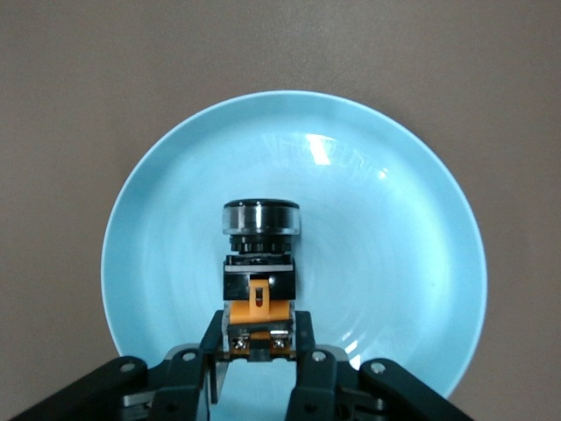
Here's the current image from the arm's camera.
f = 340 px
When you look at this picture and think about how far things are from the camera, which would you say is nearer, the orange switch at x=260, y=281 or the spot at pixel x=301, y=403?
The spot at pixel x=301, y=403
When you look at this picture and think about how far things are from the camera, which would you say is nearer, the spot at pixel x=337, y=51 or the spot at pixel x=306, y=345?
The spot at pixel x=306, y=345
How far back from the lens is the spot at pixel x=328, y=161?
Roughly 0.168 meters
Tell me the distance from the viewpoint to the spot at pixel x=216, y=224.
Roughly 0.178 meters
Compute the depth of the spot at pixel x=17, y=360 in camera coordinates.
Roughly 0.201 meters
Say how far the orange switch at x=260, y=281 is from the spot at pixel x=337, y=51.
Roughly 0.117 meters
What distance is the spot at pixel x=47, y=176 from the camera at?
Roughly 0.187 meters
